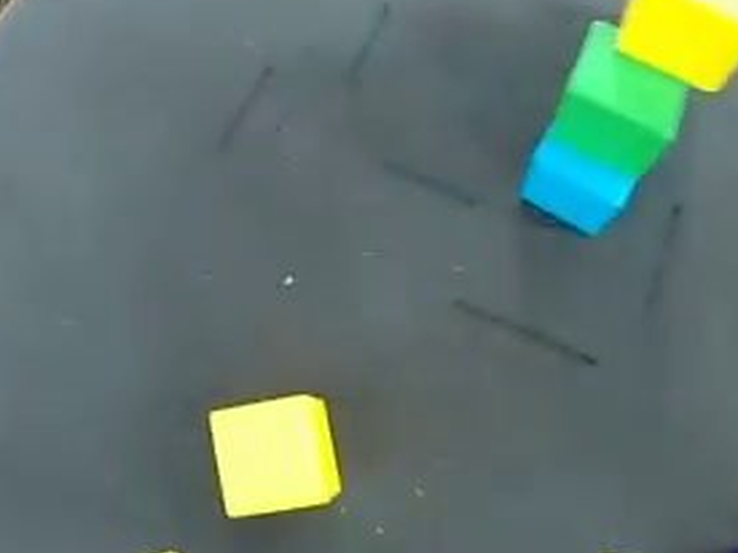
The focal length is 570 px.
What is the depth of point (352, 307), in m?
0.186
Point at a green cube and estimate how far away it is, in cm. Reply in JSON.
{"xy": [621, 106], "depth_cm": 12.8}
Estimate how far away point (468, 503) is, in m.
0.178
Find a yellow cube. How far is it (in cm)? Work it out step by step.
Pixel: (275, 455)
Edge pixels: (265, 400), (285, 511)
Apparent span = √((285 - 265)² + (511 - 400)²) = 113 px
True span ≈ 3.2 cm
Depth = focal length × true span / apparent span = 570 × 3.2 / 113 = 16.1 cm
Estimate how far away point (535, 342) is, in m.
0.182
